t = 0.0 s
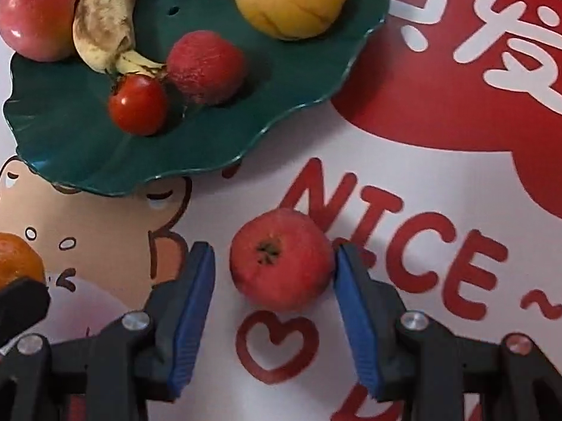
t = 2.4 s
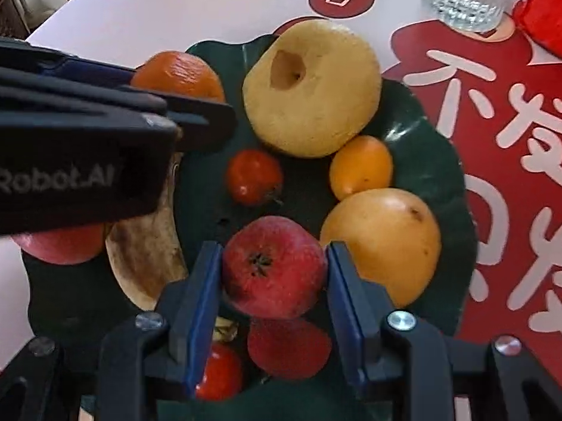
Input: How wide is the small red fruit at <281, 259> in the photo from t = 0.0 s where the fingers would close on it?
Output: Approximately 3.2 cm.
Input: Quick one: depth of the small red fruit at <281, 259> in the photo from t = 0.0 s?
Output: The depth is 10.6 cm.
